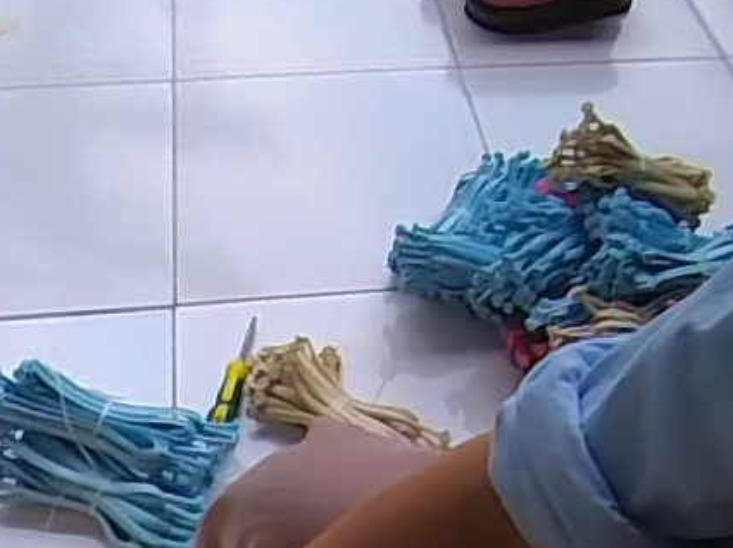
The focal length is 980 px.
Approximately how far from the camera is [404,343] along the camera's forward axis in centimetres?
101.2

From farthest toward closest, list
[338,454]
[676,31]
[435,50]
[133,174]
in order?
[133,174], [435,50], [676,31], [338,454]

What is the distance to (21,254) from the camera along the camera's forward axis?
1.941 meters

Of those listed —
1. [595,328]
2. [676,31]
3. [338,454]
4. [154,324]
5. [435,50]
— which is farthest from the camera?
[154,324]

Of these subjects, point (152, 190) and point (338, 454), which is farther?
point (152, 190)

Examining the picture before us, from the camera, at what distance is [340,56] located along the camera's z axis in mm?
1698

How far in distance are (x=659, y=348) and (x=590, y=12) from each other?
1.101 m

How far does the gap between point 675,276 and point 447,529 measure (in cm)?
53.5

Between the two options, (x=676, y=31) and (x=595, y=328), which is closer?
(x=595, y=328)

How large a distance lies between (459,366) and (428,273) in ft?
0.509

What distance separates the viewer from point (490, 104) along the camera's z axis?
134.7cm

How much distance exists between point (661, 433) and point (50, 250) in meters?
1.801

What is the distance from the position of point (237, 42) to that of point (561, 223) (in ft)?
2.729

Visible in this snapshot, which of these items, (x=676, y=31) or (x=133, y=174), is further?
(x=133, y=174)

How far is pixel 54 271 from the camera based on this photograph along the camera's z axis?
2010mm

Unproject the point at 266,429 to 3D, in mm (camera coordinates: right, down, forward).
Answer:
(-95, 147, 931)

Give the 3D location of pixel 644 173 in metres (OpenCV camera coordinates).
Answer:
(0.269, -0.098, 0.955)

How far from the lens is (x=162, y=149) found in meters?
1.847

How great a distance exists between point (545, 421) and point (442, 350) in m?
0.673

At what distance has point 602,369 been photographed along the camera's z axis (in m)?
0.347

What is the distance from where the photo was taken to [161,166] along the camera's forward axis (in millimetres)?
1880

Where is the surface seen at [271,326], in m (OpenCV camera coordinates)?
(-0.100, 0.055, 1.034)

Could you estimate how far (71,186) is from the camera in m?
1.840
